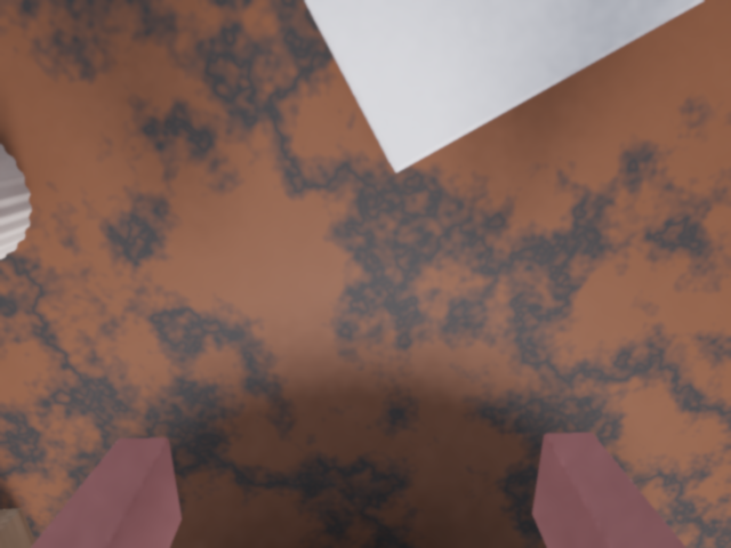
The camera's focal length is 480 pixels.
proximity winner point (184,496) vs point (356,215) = point (356,215)
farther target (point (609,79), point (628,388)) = point (628,388)
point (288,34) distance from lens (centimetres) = 11
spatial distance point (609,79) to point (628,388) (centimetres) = 8
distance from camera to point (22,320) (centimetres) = 13
